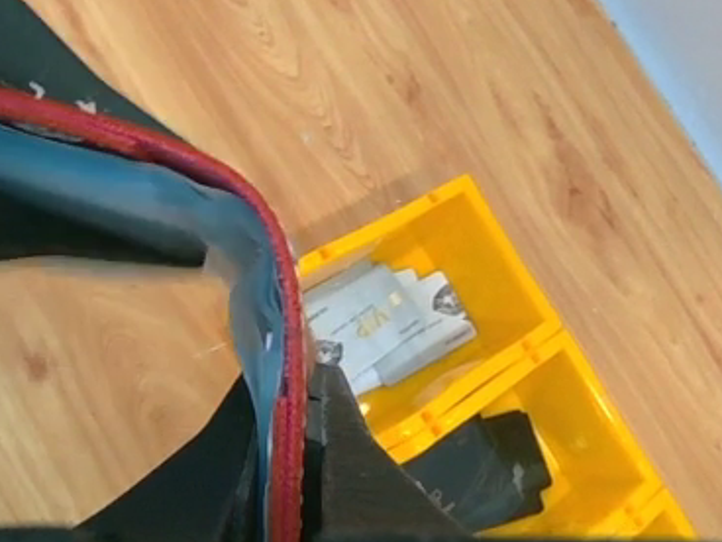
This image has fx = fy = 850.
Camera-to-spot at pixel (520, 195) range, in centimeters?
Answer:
68 cm.
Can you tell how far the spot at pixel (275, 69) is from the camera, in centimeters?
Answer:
62 cm.
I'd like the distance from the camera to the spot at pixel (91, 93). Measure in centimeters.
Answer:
13 cm.
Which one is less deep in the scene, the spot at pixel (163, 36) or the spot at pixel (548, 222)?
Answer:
The spot at pixel (163, 36).
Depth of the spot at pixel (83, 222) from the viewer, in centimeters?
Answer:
13 cm.
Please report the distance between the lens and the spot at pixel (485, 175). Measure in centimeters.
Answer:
67 cm.
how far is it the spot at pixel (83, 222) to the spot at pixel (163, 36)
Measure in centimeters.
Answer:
50 cm.
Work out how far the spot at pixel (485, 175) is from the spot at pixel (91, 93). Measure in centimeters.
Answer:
56 cm.
